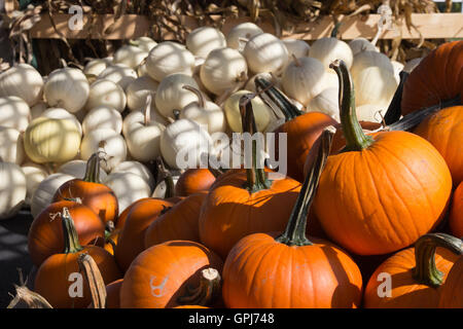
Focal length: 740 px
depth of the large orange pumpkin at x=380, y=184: 1.3 metres
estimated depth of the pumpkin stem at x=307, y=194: 1.3 metres
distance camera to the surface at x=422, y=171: 1.3 metres
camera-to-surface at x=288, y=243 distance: 1.3 metres
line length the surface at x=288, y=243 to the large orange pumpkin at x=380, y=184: 0.2 metres
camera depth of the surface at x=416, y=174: 1.3 metres
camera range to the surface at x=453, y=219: 1.3 metres
